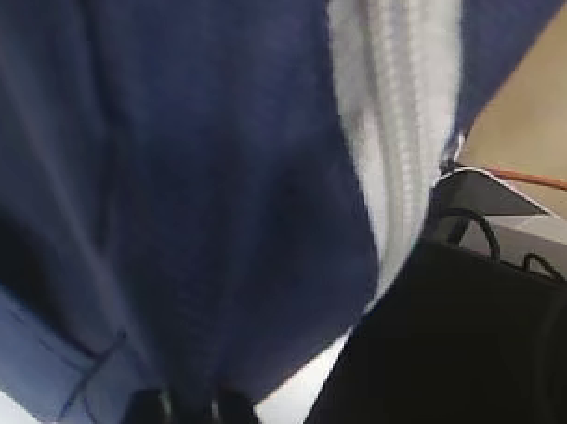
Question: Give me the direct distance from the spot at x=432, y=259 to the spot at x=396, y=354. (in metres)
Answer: 0.125 metres.

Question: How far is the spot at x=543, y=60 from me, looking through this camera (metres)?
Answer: 1.209 metres.

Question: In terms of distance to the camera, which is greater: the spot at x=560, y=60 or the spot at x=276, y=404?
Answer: The spot at x=560, y=60.

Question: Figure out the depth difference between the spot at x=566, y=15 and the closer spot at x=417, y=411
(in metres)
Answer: 0.478 metres.

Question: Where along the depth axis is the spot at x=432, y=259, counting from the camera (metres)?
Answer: 0.875 metres.

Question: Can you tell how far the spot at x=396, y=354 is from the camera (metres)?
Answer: 0.785 metres.

